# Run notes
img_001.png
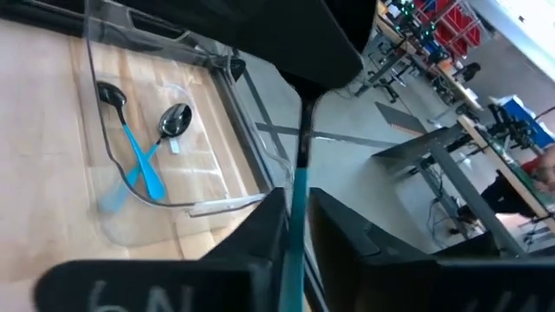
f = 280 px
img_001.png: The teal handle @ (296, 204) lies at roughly 0.10m from the camera.
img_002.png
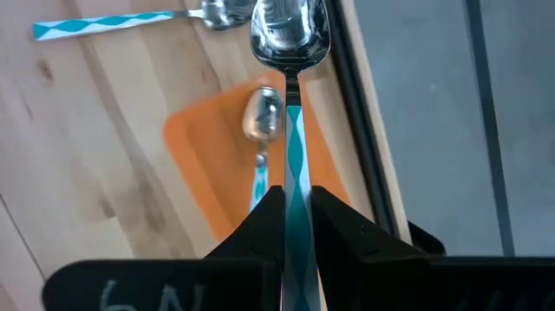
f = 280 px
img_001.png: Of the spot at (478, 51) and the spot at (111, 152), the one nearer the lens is the spot at (111, 152).
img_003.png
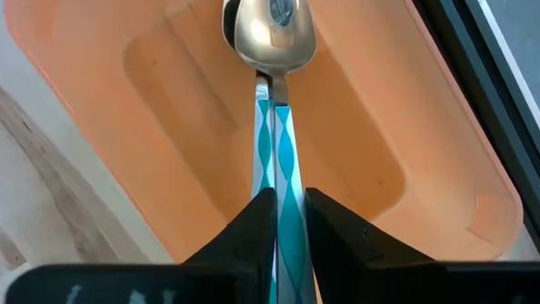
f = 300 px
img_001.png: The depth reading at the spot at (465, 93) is 4.66m.
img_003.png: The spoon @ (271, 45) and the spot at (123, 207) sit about 0.12m from each other.
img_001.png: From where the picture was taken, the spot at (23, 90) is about 0.28m away.
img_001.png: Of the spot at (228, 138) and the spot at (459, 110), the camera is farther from the spot at (459, 110).
